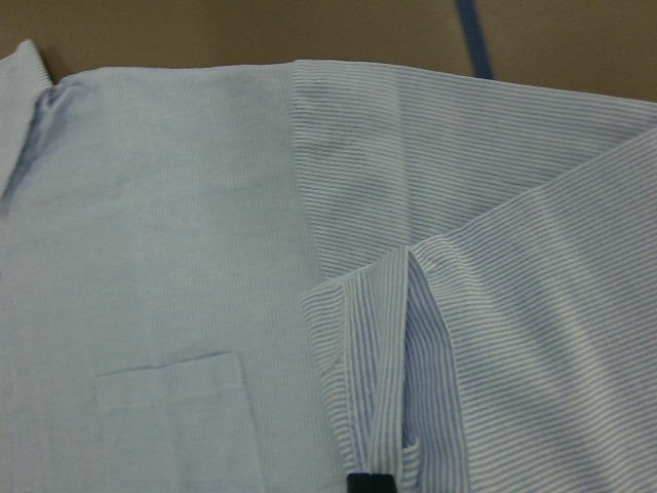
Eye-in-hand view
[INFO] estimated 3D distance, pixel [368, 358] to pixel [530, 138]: 15 cm
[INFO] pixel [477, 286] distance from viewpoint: 23 cm
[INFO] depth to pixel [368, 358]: 19 cm
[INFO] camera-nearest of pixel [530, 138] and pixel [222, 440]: pixel [530, 138]
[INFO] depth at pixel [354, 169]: 27 cm
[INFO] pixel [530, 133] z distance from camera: 25 cm
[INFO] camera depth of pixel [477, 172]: 26 cm
